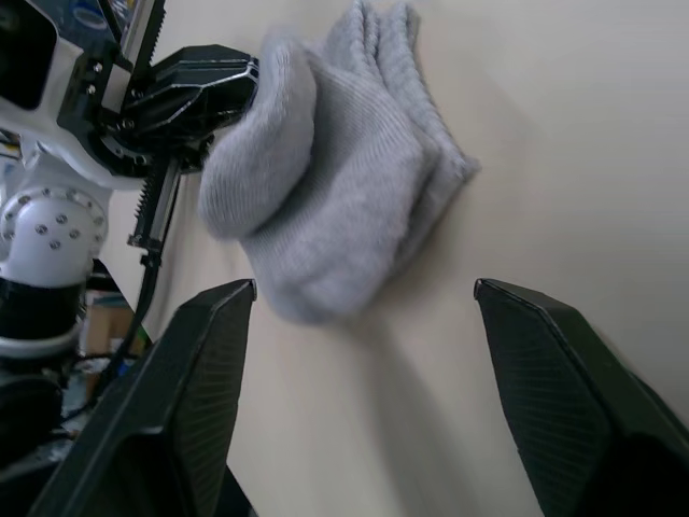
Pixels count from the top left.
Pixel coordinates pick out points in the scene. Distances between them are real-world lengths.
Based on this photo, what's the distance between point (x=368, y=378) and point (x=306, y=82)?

around 3.6 in

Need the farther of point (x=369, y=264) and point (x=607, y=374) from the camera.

point (x=369, y=264)

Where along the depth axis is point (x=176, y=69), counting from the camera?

around 6.4 in

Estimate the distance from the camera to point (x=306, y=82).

around 4.5 in

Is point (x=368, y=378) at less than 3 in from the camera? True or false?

false

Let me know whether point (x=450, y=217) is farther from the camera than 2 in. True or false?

true

